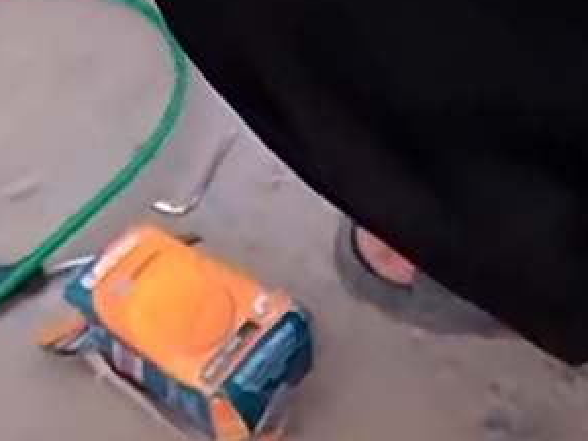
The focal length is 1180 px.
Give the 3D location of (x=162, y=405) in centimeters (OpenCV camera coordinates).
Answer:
(-7.3, 10.2, 64.1)

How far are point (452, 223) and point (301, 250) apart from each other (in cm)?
32.9

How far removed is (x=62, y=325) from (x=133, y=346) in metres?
0.067

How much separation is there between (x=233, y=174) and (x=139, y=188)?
63 mm

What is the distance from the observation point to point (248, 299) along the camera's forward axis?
626 mm

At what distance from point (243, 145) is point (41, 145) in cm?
13.8

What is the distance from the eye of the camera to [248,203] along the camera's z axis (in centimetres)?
74.1

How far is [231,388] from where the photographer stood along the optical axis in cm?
59.9

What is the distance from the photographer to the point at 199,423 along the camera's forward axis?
620 millimetres

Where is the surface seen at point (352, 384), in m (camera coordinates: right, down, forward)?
(0.033, 0.092, 0.661)

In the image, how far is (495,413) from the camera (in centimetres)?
65.8

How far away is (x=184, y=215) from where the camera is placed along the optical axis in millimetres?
742

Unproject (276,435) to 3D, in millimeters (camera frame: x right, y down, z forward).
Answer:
(-9, 118, 637)

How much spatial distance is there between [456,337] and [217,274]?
0.485 feet

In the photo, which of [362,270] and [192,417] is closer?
[192,417]

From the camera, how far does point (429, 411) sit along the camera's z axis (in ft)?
2.157

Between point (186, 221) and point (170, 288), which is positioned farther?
point (186, 221)

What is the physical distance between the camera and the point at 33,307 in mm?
694

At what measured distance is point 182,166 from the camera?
29.45 inches

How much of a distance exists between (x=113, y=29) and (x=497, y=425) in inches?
14.87

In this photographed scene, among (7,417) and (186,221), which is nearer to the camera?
(7,417)
